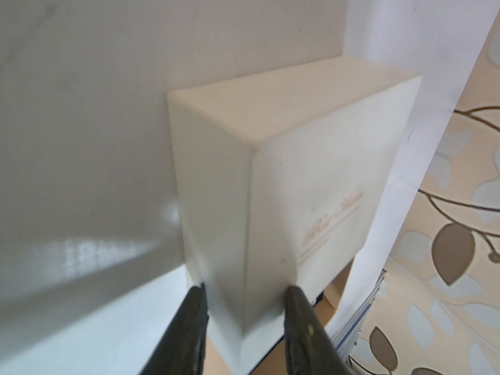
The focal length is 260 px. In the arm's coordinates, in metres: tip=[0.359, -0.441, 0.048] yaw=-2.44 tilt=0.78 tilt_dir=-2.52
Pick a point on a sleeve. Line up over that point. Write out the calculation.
Sleeve: pixel (317, 181)
Going straight down, the gripper lands at: (245, 299)
Error right in the image: about 0.018 m
Error up in the image: about 0.046 m
Image right, in the arm's axes = (cos(yaw), sin(yaw)) = (cos(-2.44), sin(-2.44)) = (-0.764, -0.645)
Image up, in the arm's axes = (-sin(yaw), cos(yaw)) = (0.645, -0.764)
Move = error right * image right + error up * image up = 0.018 * (-0.764, -0.645) + 0.046 * (0.645, -0.764) = (0.016, -0.047) m
New position = tip + move = (0.359, -0.441) + (0.016, -0.047) = (0.375, -0.488) m
Distance to move = sqrt(0.016^2 + (-0.047)^2) = 0.050 m
Already lined up (within 0.02 m)? 0.050 >= 0.02, so no
